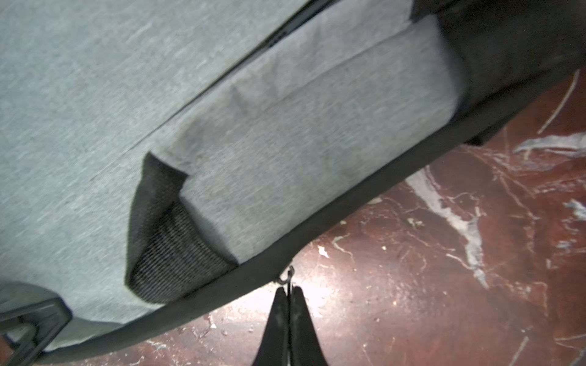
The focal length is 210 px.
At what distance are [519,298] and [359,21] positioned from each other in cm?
16.4

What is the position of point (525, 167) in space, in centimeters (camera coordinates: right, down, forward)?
(12.8, -0.7, 11.1)

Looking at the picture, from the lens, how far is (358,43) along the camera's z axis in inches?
2.87

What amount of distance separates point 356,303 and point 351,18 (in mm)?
141

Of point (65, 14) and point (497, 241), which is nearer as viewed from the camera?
point (65, 14)

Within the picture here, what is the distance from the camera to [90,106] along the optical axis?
87 millimetres

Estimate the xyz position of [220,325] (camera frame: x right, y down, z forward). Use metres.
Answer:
(-0.049, 0.096, 0.147)

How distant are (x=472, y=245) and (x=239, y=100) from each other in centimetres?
14.6

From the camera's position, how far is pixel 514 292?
0.385 feet

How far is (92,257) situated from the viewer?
0.100 metres

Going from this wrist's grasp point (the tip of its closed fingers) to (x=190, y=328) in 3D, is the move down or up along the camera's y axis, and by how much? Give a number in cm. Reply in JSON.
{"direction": "down", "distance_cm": 5.1}

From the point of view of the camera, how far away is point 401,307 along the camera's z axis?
0.127 meters

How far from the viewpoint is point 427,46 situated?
7.4 centimetres

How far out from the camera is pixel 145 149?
8.2 centimetres

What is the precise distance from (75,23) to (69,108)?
3.2 centimetres

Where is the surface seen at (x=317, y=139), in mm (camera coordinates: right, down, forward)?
(11, -15, 79)

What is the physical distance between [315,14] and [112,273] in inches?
5.53

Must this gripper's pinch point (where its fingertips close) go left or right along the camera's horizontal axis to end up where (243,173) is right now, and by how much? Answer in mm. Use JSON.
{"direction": "left", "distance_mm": 18}

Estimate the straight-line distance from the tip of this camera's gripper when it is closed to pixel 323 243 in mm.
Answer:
44

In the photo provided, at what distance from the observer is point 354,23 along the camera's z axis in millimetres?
72

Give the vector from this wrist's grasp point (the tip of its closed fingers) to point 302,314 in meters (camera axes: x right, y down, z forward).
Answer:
(0.004, -0.005, -0.020)

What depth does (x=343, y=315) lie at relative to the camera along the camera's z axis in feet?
0.438

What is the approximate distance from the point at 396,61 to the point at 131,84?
0.330 ft

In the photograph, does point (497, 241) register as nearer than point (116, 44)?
No
